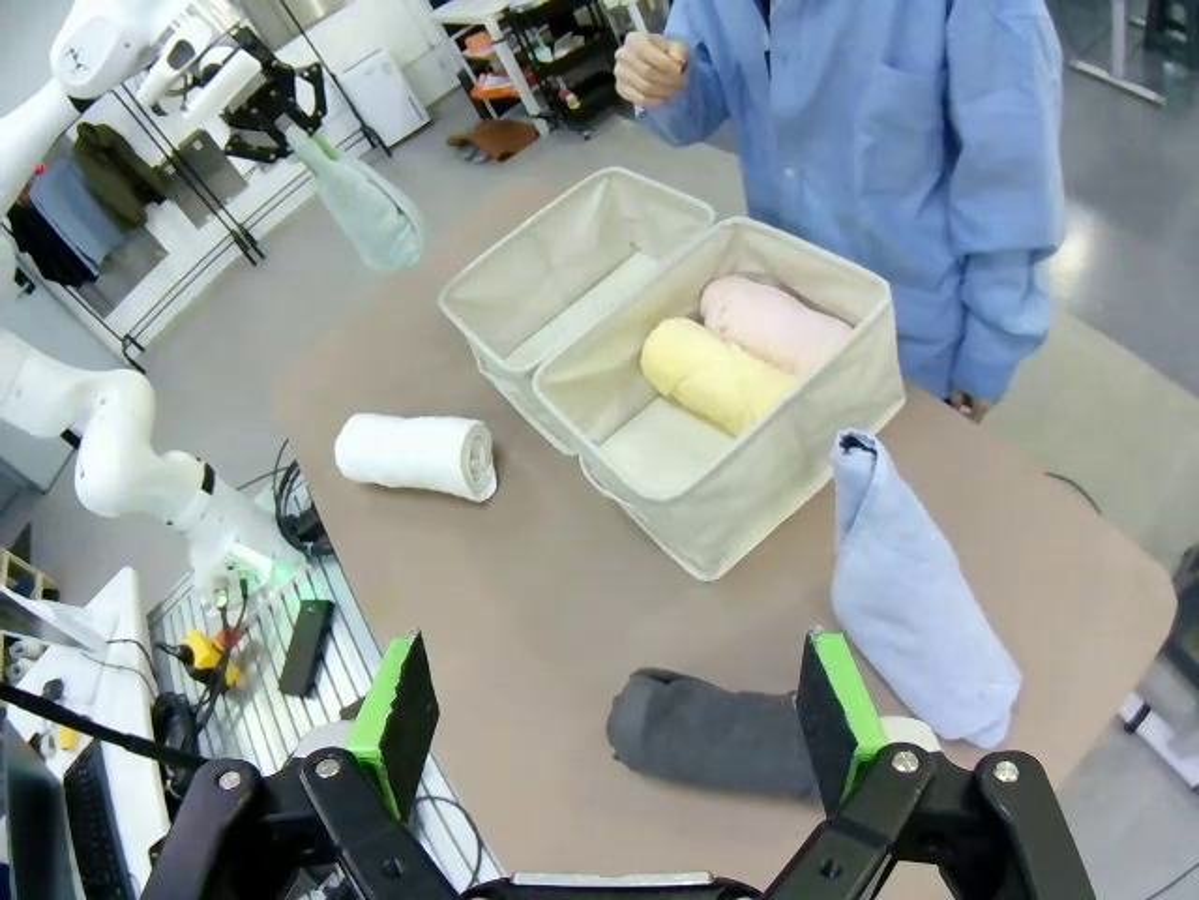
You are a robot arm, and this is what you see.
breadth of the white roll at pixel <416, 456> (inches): 3.2
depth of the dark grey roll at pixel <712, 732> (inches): 18.2
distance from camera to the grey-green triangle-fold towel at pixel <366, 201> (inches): 24.8
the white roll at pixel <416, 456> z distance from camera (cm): 73.8
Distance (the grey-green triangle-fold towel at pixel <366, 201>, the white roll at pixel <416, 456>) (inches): 11.1
